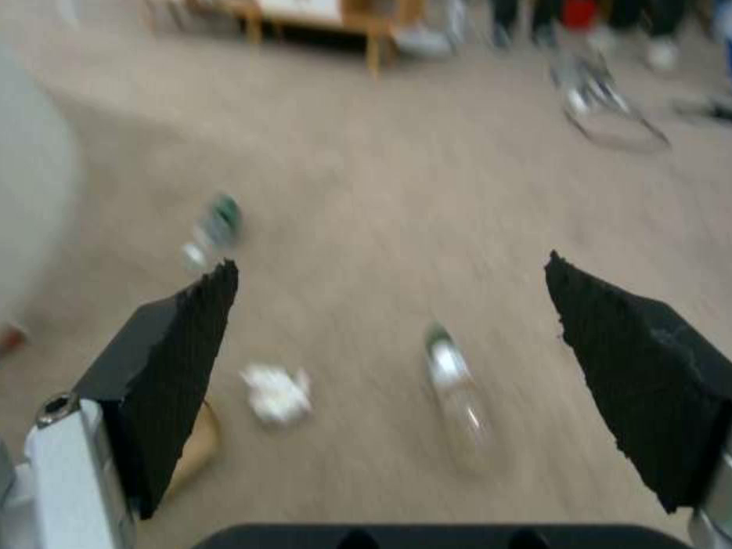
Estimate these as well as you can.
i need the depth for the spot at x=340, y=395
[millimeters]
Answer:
516 mm
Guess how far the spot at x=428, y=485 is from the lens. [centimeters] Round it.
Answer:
45 cm
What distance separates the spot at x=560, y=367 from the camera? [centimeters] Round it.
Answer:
56 cm
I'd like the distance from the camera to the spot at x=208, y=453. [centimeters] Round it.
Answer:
46 cm
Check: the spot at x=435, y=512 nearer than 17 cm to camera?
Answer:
no
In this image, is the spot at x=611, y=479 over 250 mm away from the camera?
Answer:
yes
